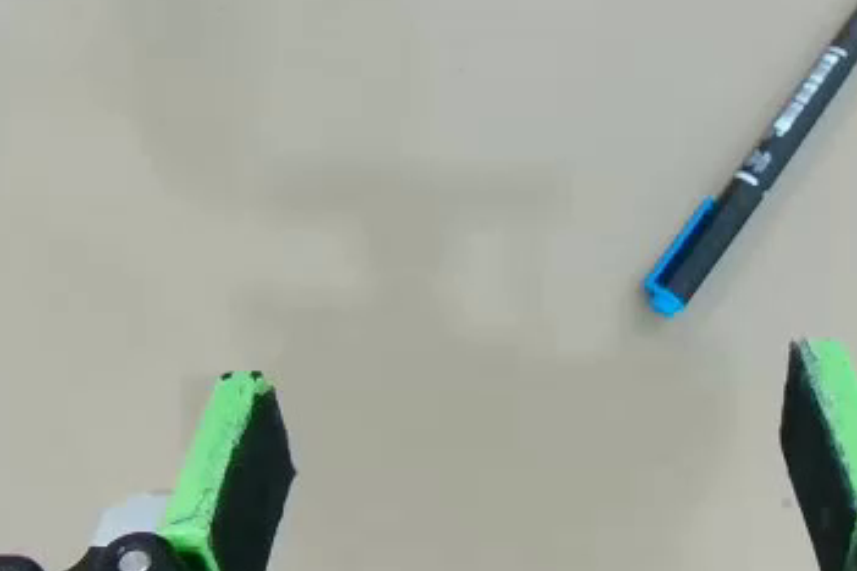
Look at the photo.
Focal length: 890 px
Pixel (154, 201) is 0.000 m above the work surface.
